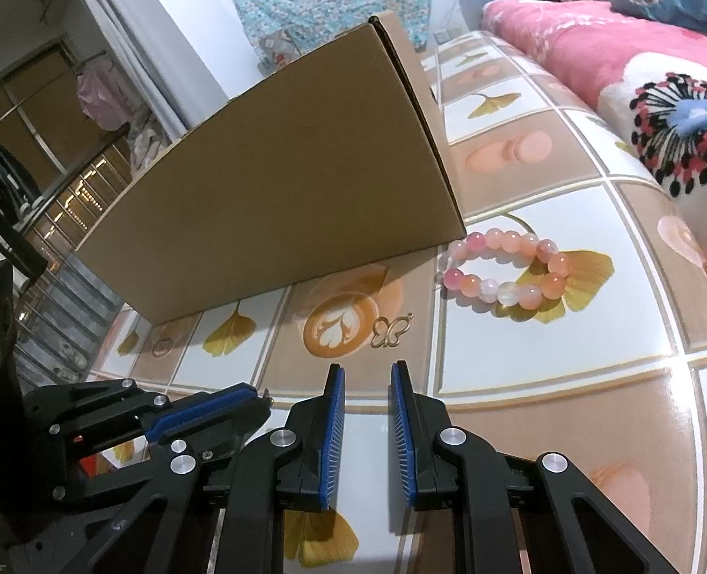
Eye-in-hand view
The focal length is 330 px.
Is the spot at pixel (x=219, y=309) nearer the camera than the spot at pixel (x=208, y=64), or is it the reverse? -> The spot at pixel (x=219, y=309)
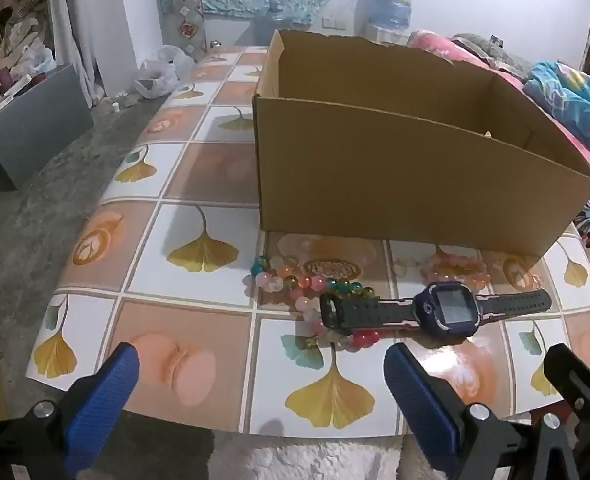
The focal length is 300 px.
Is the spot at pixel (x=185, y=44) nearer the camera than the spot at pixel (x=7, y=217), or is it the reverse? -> The spot at pixel (x=7, y=217)
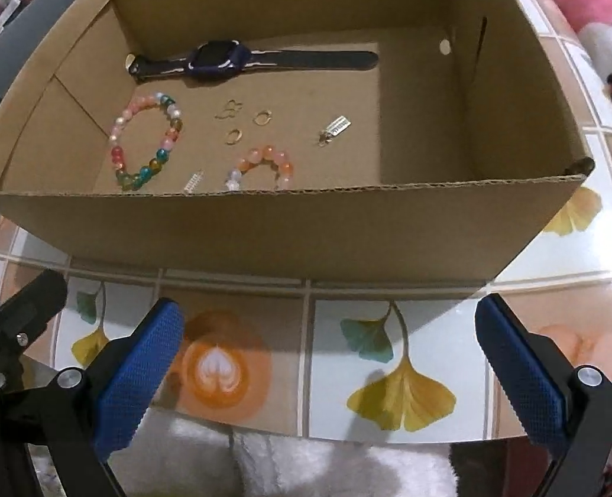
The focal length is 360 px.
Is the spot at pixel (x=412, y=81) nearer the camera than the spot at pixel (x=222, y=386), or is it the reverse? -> The spot at pixel (x=222, y=386)
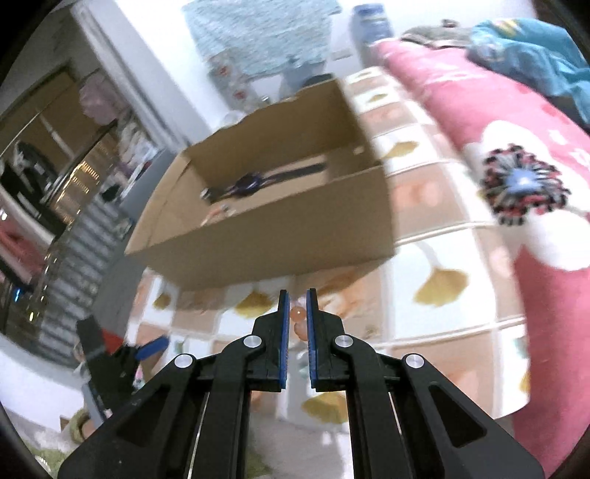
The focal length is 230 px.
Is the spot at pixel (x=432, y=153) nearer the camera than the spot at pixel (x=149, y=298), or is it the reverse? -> The spot at pixel (x=432, y=153)
